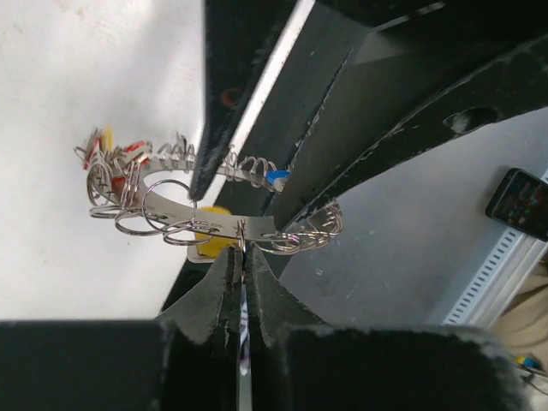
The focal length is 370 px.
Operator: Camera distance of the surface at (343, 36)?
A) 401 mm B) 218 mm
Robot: A) 401 mm
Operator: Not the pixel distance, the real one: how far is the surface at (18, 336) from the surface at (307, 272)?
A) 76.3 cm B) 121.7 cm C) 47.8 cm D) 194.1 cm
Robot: C) 47.8 cm
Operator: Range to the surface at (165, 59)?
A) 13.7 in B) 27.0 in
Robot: A) 13.7 in
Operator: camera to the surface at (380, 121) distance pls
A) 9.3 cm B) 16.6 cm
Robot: A) 9.3 cm
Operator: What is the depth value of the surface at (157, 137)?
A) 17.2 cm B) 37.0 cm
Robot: B) 37.0 cm
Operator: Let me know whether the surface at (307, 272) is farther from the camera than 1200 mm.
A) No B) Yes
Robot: A) No
